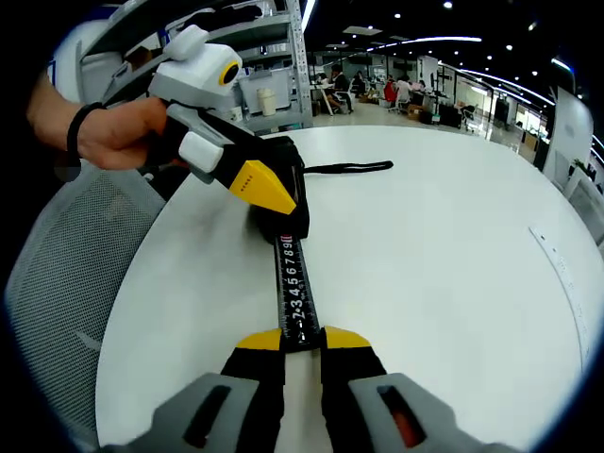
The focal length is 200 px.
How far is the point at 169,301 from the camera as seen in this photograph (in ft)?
0.494

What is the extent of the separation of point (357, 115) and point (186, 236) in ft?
14.827

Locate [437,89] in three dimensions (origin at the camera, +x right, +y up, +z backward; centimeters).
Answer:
(338.2, 369.0, -327.0)

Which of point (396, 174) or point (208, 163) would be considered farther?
point (396, 174)

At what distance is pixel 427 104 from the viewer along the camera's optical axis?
3.193m

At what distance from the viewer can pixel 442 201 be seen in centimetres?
21.9

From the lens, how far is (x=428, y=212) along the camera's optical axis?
0.676 ft

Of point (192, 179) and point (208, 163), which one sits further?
point (192, 179)

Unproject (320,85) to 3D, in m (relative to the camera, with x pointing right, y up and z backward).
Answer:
(0.310, 3.136, -3.405)

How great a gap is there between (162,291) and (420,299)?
9.40 inches

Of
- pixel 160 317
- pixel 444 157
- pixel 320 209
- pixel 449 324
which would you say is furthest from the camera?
pixel 444 157

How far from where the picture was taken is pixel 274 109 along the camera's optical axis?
3.028 feet

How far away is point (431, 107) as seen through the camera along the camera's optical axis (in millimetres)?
3181

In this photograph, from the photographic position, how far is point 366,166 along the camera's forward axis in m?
0.285

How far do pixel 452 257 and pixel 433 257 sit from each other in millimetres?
23

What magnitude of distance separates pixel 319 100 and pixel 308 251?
4.685 meters

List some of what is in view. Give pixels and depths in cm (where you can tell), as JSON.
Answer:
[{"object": "case", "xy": [298, 219], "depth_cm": 18.2}, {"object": "blade", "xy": [293, 293], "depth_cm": 12.9}, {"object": "mesh chair", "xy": [57, 284]}]

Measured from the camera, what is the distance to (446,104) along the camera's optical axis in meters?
3.099
